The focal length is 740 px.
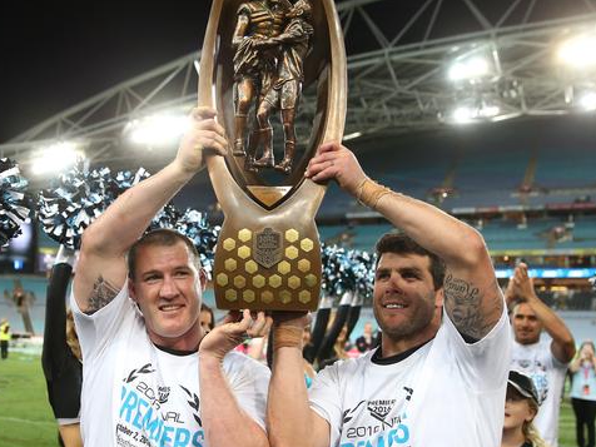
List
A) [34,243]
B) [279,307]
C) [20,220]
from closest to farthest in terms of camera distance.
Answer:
1. [279,307]
2. [20,220]
3. [34,243]

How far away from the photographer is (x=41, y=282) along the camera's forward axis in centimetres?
2802

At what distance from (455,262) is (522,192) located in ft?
80.8

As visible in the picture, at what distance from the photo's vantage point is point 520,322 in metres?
5.08

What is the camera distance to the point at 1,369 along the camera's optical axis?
16767mm

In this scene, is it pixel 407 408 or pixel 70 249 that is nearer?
pixel 407 408

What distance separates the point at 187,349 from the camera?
86.0 inches

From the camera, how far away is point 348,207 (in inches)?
1119

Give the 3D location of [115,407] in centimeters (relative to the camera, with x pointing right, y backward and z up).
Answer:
(-52, -207, -52)

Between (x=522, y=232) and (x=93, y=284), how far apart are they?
24325 mm

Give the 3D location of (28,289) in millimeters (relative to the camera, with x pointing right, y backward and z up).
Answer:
(-10275, -27767, -2524)

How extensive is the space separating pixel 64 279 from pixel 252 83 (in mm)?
1513

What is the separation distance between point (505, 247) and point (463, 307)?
23.3 m

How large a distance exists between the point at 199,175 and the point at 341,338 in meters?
18.0

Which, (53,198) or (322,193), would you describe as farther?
(53,198)

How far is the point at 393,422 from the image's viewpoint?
77.6 inches

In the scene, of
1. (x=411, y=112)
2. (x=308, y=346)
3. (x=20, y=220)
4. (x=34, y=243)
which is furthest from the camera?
(x=34, y=243)

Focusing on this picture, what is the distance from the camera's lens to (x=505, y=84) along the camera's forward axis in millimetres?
17089

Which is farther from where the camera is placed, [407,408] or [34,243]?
[34,243]

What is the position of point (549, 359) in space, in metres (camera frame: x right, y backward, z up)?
(1.68, -4.99, -0.91)

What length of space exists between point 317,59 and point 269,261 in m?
0.69

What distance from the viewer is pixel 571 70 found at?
16.1m

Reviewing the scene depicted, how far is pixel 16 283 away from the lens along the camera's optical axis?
92.1 ft
